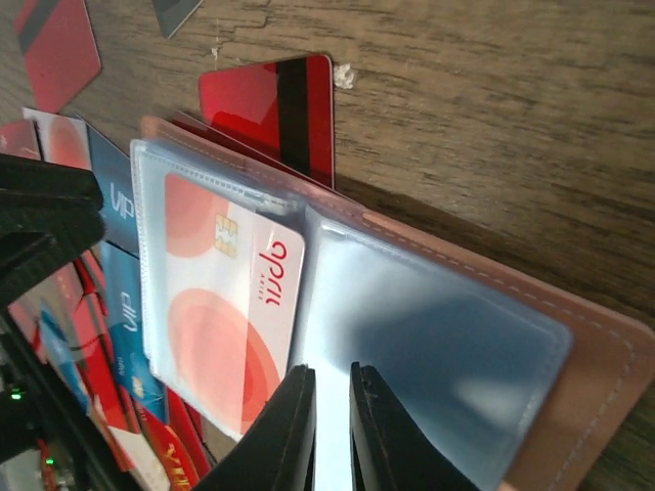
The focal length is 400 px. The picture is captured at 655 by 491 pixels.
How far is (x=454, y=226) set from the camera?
0.09m

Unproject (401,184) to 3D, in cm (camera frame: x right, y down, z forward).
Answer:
(1.7, -1.4, 9.0)

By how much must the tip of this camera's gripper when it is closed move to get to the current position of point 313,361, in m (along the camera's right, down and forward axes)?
(-0.005, -0.003, 0.013)

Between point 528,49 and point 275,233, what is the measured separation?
0.07 metres

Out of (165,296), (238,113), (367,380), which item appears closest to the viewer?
(367,380)

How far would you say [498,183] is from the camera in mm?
77

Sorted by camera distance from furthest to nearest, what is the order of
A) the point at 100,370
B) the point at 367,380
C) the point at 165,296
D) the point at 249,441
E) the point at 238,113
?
the point at 100,370
the point at 165,296
the point at 238,113
the point at 367,380
the point at 249,441

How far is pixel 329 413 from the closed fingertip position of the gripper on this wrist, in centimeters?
2.0

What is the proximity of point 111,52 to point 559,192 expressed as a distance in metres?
0.17

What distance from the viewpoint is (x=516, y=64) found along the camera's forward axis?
70 mm

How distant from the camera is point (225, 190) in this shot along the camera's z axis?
10.8cm

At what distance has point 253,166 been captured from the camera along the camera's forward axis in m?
0.12

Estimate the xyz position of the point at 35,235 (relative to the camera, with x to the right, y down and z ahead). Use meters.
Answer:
(-0.097, -0.003, 0.133)

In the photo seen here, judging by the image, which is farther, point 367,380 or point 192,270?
point 192,270

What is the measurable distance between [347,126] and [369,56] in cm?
1.6

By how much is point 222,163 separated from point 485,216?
3.03 inches

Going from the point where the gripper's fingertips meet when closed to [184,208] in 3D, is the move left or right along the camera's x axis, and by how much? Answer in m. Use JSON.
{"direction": "left", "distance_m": 0.044}

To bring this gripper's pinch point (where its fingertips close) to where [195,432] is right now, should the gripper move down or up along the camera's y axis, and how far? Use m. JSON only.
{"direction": "down", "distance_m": 0.053}

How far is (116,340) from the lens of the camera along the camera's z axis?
8.57 inches

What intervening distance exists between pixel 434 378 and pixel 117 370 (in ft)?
0.67

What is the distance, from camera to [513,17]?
0.07 meters

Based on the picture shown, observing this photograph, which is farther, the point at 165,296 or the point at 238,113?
the point at 165,296

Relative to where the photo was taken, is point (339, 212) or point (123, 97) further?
point (123, 97)

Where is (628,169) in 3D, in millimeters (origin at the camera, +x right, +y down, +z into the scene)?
(49, -12, 64)

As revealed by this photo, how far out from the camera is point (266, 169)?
0.374 ft

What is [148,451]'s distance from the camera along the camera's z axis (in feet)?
0.75
